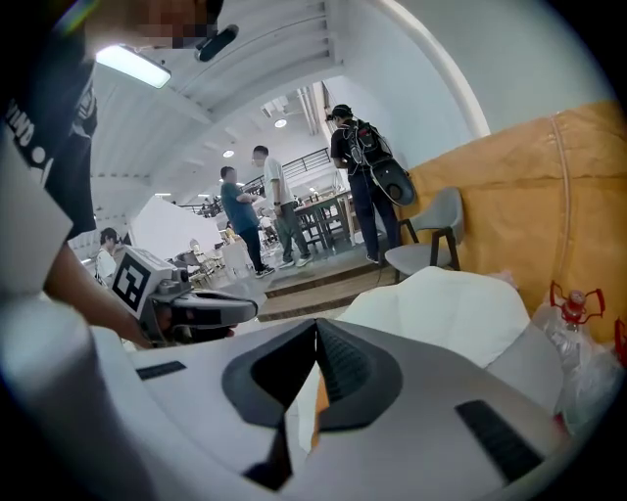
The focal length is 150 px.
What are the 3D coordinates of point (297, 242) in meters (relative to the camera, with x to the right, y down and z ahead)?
(-0.253, -0.036, 2.003)

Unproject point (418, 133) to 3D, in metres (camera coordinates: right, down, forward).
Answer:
(0.783, -0.848, 0.823)

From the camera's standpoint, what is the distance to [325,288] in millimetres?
1586

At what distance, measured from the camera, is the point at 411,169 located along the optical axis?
1.089 meters

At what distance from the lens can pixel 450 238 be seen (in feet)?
1.937

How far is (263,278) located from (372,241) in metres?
1.742

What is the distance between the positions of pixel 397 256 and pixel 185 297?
1.065 metres

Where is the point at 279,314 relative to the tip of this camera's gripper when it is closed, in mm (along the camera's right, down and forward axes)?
(-374, 685, 1338)

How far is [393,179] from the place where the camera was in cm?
113.2

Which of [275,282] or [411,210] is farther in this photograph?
[275,282]

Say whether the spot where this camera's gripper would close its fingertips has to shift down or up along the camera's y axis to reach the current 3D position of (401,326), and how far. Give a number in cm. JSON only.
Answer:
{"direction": "down", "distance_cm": 25.8}

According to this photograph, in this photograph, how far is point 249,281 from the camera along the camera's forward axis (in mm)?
2300

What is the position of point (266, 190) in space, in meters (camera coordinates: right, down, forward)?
(-0.642, -0.717, 1.820)

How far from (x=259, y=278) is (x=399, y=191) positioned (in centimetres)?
227.9

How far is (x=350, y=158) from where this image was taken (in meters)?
1.264

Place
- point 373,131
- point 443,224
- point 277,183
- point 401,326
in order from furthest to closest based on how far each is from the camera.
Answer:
point 277,183, point 373,131, point 443,224, point 401,326

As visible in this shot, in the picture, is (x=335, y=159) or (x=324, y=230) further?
(x=324, y=230)

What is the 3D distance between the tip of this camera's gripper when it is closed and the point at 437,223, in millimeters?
1169

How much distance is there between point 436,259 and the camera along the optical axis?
2.048 feet

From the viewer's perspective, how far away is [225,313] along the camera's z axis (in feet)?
0.494

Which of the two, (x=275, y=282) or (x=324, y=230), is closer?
(x=275, y=282)

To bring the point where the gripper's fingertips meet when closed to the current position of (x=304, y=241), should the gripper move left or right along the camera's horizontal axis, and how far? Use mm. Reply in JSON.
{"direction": "left", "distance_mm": 153}

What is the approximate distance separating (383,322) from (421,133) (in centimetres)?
127.6

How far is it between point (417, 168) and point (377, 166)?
1.122 feet

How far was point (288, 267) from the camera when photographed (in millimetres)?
2251

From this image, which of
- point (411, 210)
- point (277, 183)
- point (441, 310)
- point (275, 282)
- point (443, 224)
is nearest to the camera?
point (441, 310)

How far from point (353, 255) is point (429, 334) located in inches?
58.91
